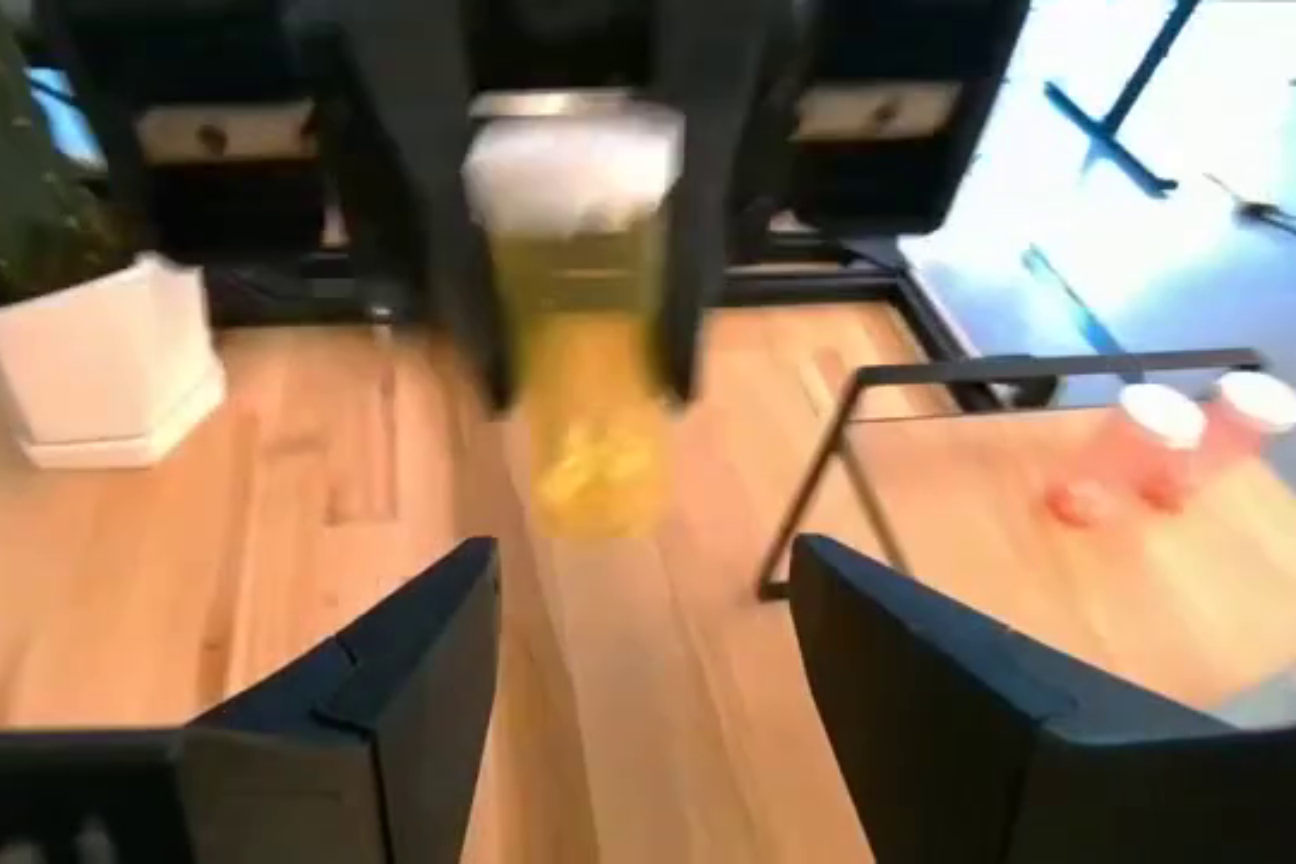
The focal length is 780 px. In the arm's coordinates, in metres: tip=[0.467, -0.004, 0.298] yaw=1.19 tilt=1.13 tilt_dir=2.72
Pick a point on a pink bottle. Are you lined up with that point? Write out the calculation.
Pink bottle: at (1141, 445)
Where the gripper would land, going straight down: below the image
Offset right in the image ≈ 0.209 m
Offset up in the image ≈ 0.137 m
Image right, in the arm's axes = (cos(yaw), sin(yaw)) = (cos(1.19), sin(1.19)) = (0.372, 0.928)
Image up, in the arm's axes = (-sin(yaw), cos(yaw)) = (-0.928, 0.372)
Move = offset right * image right + offset up * image up = 0.209 * (0.372, 0.928) + 0.137 * (-0.928, 0.372) = (-0.049, 0.245) m
Target = tip + move = (0.467, -0.004) + (-0.049, 0.245) = (0.418, 0.241) m
Distance to move = sqrt((-0.049)^2 + 0.245^2) = 0.250 m
Lined up (within 0.02 m)? 0.250 >= 0.02, so no
